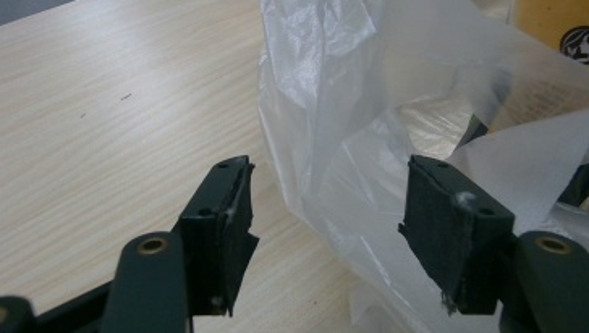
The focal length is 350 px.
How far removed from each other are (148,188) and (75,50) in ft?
0.62

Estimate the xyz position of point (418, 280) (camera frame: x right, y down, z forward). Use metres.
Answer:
(0.054, 0.050, 0.154)

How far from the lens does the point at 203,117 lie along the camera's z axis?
9.81 inches

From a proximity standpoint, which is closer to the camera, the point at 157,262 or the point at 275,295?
the point at 157,262

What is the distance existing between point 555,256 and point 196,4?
371 millimetres

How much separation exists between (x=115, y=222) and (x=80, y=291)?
0.04 metres

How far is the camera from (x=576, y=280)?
0.06 meters

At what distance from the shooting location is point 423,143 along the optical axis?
218 mm

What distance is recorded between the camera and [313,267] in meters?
0.18

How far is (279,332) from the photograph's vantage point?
0.16m

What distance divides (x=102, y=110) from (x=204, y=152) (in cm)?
9.7

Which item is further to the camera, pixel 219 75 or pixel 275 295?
pixel 219 75

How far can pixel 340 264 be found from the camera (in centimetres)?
17.6

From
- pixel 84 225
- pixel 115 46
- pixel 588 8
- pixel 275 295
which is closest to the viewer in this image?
pixel 588 8

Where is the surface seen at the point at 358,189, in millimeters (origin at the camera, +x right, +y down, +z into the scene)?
(33, 12, 183)

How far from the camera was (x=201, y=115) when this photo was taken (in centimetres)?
25.0

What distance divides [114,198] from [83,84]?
0.13 metres

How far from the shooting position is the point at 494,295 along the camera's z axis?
73 millimetres

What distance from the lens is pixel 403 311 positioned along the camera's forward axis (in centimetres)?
15.0

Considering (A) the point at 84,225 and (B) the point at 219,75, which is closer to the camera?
(A) the point at 84,225

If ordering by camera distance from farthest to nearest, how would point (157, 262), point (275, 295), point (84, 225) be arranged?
point (84, 225)
point (275, 295)
point (157, 262)

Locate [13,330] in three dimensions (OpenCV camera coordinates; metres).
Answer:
(-0.040, 0.023, 0.051)
